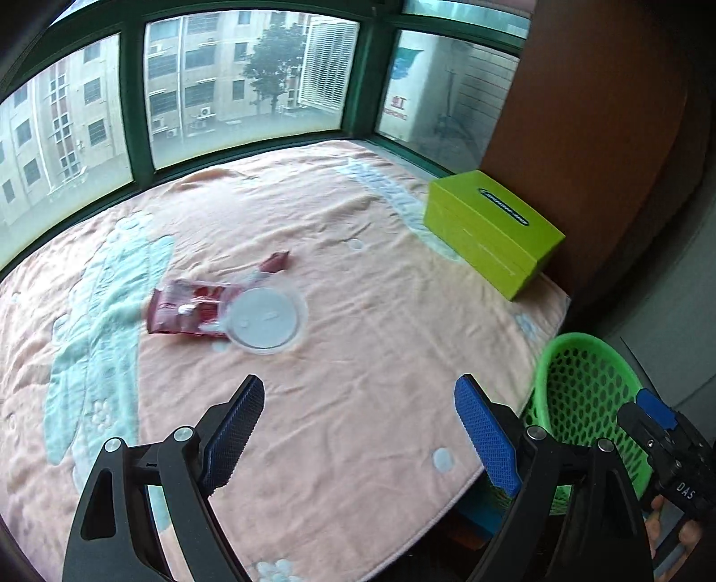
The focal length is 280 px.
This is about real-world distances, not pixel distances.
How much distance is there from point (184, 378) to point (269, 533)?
169 mm

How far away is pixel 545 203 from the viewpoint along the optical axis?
38.2 centimetres

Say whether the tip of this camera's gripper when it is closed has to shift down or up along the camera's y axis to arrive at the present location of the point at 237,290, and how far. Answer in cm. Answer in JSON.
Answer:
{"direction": "up", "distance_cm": 5.1}

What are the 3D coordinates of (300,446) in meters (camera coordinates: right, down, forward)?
(-0.050, 0.123, 0.214)

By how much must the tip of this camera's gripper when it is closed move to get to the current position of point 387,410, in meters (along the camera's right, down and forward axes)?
(0.029, 0.066, 0.118)

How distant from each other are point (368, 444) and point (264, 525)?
12.0cm

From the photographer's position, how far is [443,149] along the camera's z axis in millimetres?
1006

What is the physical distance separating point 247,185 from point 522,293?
21.13 inches

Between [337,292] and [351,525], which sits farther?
[337,292]

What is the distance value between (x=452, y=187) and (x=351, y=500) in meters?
0.43

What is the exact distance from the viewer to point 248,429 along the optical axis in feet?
0.30

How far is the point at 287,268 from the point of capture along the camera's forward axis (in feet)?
1.14

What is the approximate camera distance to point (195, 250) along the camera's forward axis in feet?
1.12

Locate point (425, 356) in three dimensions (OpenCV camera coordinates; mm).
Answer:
(75, 57, 293)

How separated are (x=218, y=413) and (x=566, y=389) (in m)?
0.51

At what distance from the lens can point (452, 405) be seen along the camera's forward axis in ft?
0.84

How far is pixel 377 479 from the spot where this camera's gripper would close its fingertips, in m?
0.14

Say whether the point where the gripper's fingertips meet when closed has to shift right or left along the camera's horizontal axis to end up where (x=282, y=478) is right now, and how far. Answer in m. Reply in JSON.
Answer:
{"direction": "left", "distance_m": 0.063}

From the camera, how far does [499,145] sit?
39.6 centimetres

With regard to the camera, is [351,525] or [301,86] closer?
[351,525]

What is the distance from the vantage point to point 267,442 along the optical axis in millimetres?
211

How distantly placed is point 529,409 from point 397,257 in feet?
0.90

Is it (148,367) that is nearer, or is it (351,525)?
(351,525)

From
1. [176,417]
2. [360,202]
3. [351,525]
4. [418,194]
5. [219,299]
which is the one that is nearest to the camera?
[351,525]

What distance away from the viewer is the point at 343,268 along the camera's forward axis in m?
0.36

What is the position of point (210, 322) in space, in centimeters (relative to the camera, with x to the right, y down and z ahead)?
(-15.7, 1.9, 26.6)

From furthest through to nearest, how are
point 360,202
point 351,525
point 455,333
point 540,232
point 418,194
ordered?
point 418,194
point 360,202
point 540,232
point 455,333
point 351,525
